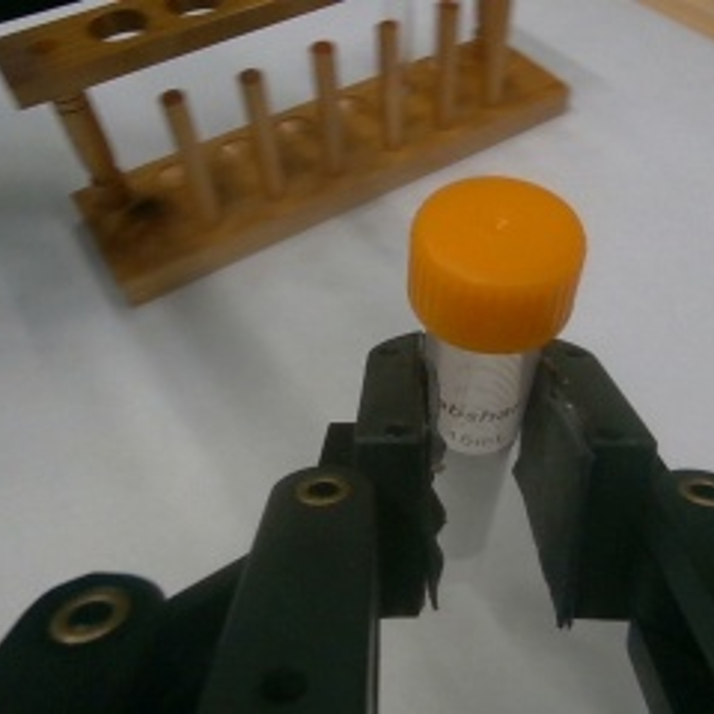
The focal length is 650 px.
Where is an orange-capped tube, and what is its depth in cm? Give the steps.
Pixel: (498, 230)
Endpoints: (410, 296), (558, 332)
Size in the image = √((558 - 410)² + (332 - 296)²) = 152 px
Real size ≈ 1.6 cm
Distance from the camera = focal length · real size / size in the image = 650 · 1.6 / 152 = 6.8 cm
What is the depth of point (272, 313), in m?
0.264
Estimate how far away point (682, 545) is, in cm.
6.2
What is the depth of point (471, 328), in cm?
6.4
